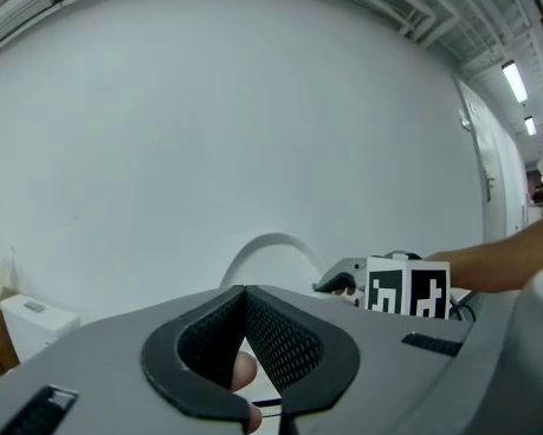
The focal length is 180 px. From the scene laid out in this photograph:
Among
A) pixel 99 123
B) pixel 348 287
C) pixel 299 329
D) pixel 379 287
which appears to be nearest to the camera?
pixel 299 329

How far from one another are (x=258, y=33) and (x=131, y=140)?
2.531 ft

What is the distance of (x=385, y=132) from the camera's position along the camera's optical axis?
0.763 meters

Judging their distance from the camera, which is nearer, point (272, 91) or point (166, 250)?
point (166, 250)

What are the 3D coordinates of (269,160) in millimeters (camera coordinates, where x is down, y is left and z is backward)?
(-199, 5, -605)

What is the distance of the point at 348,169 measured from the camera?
0.692 m

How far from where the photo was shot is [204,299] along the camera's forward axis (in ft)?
0.289

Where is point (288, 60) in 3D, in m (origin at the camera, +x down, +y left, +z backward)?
(-0.691, -0.105, -0.638)

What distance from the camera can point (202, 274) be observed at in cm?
54.7

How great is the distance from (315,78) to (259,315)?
2.968ft

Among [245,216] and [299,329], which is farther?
[245,216]

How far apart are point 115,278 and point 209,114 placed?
688 mm

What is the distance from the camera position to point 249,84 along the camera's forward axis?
590 millimetres

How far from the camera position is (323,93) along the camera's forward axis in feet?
2.219

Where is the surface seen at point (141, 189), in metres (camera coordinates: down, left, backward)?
(-0.087, 0.430, -0.492)

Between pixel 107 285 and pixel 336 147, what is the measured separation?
1.016 m

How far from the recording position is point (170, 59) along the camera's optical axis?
0.503m

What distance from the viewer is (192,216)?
21.16 inches

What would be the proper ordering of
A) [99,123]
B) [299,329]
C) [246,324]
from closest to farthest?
[299,329] < [246,324] < [99,123]

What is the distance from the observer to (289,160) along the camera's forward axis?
624 millimetres

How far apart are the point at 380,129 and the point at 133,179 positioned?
1067 millimetres

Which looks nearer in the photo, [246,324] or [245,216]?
[246,324]

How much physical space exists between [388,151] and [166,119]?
0.961 metres
